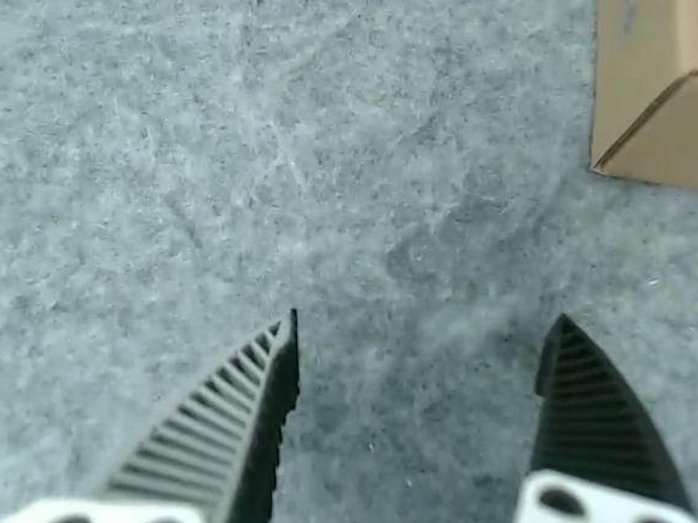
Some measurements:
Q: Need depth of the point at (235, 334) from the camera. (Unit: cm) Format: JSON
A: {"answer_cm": 15.8}
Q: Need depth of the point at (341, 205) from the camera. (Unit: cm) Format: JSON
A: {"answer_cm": 16.9}
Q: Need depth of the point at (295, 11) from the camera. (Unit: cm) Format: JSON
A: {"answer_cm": 19.1}
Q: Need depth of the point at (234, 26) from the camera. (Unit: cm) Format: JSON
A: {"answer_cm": 19.1}
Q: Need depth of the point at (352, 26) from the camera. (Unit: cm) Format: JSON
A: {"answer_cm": 18.9}
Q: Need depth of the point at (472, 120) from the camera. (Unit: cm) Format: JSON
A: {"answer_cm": 17.6}
